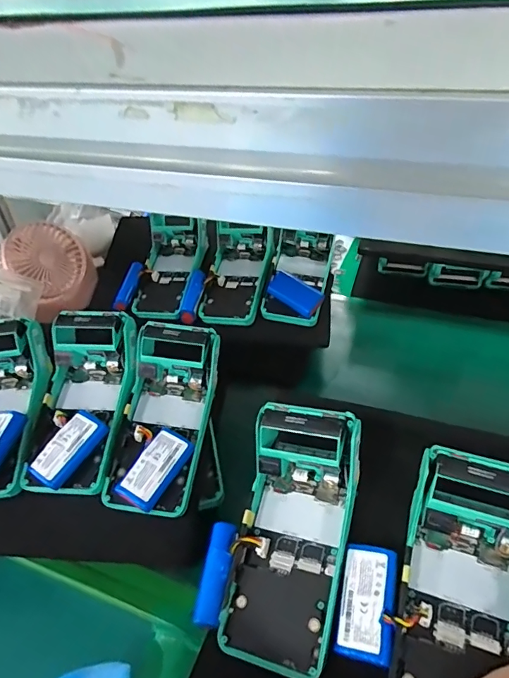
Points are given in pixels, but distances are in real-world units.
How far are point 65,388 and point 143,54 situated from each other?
0.383 m

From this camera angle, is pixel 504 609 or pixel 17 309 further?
pixel 17 309

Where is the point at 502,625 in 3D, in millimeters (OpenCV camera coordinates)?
(157, 182, 282)

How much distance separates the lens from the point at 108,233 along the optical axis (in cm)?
73.4

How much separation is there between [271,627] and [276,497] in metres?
0.088

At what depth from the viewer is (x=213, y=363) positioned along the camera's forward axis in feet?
1.424

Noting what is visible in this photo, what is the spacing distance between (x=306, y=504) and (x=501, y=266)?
49.6 centimetres

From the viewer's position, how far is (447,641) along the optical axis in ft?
0.918

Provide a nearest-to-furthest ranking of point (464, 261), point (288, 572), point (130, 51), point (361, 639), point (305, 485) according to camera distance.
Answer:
point (130, 51)
point (361, 639)
point (288, 572)
point (305, 485)
point (464, 261)

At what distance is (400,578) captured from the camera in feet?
0.969

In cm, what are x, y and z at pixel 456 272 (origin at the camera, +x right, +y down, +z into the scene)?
(30.7, -10.1, 67.8)

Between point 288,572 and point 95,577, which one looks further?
point 95,577

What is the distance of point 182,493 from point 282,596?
11.9 cm

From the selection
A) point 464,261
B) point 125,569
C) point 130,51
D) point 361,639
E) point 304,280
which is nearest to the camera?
point 130,51

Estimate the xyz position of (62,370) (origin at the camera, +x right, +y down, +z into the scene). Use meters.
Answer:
(-0.196, 0.032, 0.456)

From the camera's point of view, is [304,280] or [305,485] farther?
[304,280]

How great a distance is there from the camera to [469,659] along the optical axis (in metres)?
0.274

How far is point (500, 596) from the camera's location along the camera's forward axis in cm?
29.1

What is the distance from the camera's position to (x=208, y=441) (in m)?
0.460

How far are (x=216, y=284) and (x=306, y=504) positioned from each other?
0.348m

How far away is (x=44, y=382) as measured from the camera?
0.451 m

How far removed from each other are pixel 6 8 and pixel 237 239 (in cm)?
44.1

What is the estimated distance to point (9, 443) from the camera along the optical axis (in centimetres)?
40.0
